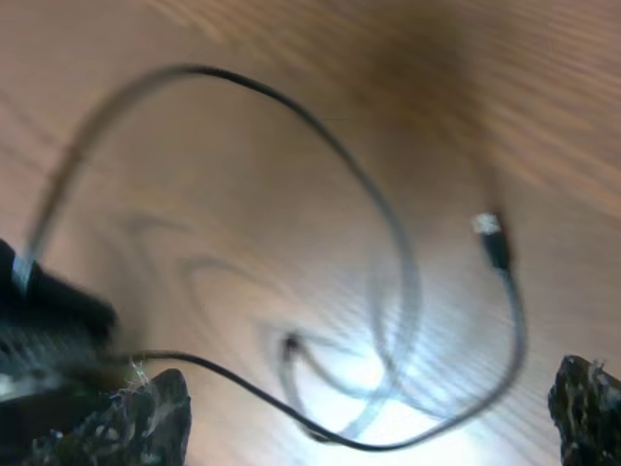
Going by depth from the camera, is the point at column 458, row 267 the nearer one relative to the point at column 218, row 187? -> Yes
Of the point at column 244, row 15 and the point at column 578, row 380, which has the smaller depth? -> The point at column 578, row 380
Judge whether the point at column 194, row 429 lies more than 30 cm away from the camera. -> Yes
